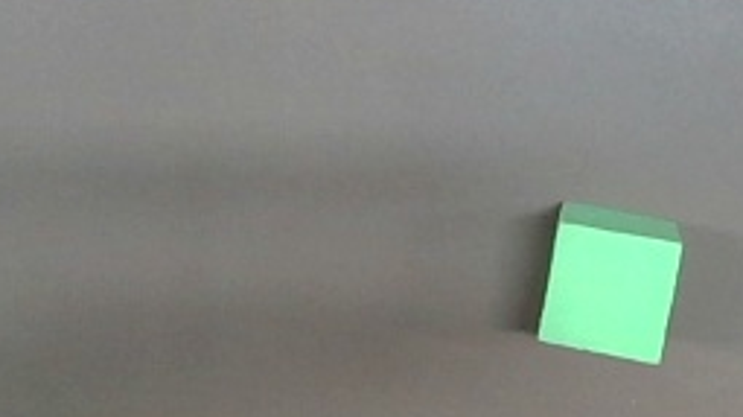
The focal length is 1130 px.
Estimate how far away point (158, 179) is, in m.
0.59
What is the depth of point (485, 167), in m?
0.59
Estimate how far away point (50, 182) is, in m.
0.60
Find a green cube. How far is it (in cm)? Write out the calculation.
Pixel: (610, 287)
Endpoints: (596, 355), (625, 212)
Apparent size = √((625 - 596)² + (355 - 212)²) = 146 px
Actual size ≈ 7.1 cm
Depth = focal length × actual size / apparent size = 1130 × 7.1 / 146 = 55.0 cm
